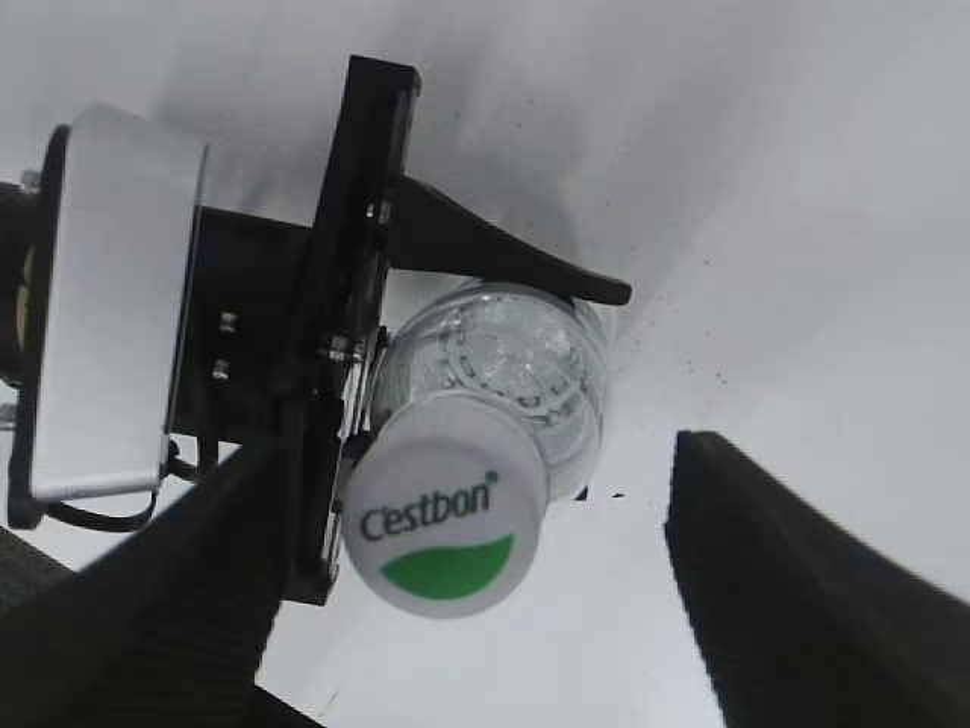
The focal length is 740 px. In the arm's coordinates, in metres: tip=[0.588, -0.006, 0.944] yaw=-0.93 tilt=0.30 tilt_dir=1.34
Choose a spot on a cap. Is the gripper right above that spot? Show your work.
Cap: pixel (447, 524)
Spot straight below the gripper: (481, 492)
Offset right in the picture ≈ -0.004 m
Offset up in the picture ≈ -0.002 m
Picture right, in the arm's axes = (cos(yaw), sin(yaw)) = (cos(-0.93), sin(-0.93)) = (0.598, -0.802)
Picture up, in the arm's axes = (-sin(yaw), cos(yaw)) = (0.802, 0.598)
Move = offset right * picture right + offset up * picture up = -0.004 * (0.598, -0.802) + (-0.002) * (0.802, 0.598) = (-0.004, 0.002) m
Goal = tip + move = (0.588, -0.006) + (-0.004, 0.002) = (0.584, -0.004) m
Distance to move = sqrt((-0.004)^2 + 0.002^2) = 0.004 m
Lined up (within 0.02 m)? 0.004 < 0.02, so yes
